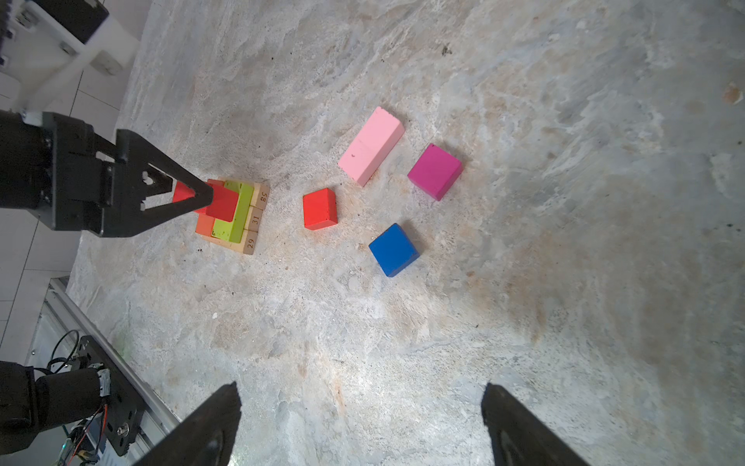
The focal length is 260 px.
Q: Suppose the picture is reflected across a vertical line. Would the red cube seen at (x=319, y=202) then sit to the left or right of the magenta cube seen at (x=435, y=170)?
A: Right
Q: Reading the scene left to right like a line of text, which comes first, the magenta cube seen at (x=435, y=170) or the red cube seen at (x=319, y=202)?
A: The red cube
